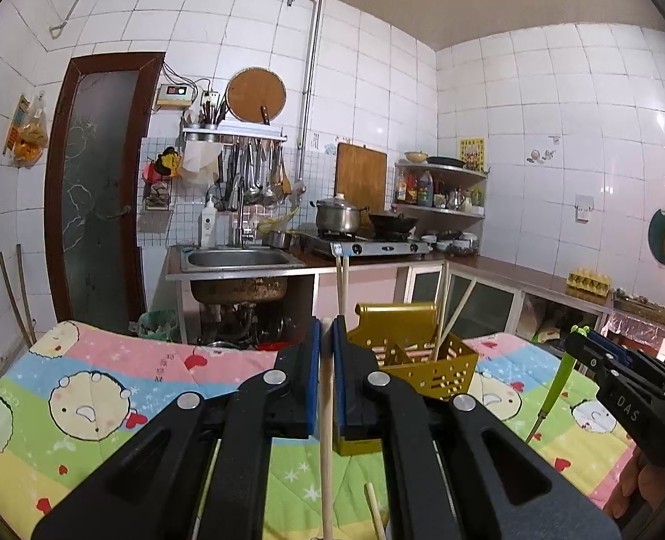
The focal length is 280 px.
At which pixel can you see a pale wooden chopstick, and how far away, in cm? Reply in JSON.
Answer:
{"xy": [327, 419], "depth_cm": 10.8}

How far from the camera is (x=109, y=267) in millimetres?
1171

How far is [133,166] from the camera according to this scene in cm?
111.2

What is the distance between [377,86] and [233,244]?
5.185ft

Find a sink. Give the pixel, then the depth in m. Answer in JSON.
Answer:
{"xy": [241, 258], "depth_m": 1.232}

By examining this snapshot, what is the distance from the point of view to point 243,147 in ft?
4.391

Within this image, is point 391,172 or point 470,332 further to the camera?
point 391,172

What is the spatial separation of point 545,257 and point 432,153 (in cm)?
133.5

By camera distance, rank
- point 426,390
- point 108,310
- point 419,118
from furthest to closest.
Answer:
point 419,118, point 108,310, point 426,390

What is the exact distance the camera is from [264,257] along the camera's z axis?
4.284 feet

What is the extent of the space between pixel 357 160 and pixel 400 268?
822 mm

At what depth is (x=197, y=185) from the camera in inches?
52.08

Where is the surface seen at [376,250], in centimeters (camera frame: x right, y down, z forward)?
(22.9, -10.0, 141.5)

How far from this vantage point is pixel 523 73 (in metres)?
1.338

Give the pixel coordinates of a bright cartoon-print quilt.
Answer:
(102,397)

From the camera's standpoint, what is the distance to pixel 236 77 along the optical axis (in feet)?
4.049

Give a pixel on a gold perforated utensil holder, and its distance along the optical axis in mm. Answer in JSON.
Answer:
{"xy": [429, 366], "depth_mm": 260}

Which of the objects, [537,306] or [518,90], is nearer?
[537,306]

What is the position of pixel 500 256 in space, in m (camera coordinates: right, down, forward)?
(1.288, -0.087, 1.834)

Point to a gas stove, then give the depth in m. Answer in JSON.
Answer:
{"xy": [370, 244], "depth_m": 1.397}

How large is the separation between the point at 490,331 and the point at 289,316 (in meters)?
1.145

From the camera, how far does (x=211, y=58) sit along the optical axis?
1135 millimetres
